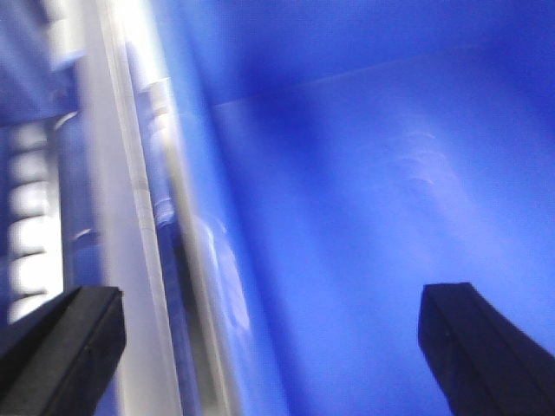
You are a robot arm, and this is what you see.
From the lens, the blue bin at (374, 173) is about 386 mm away.
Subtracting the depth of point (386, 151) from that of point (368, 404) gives -109 mm.
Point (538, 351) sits 83 mm from the camera.
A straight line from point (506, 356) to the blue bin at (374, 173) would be 311 mm long.
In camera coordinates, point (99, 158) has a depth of 379 mm.
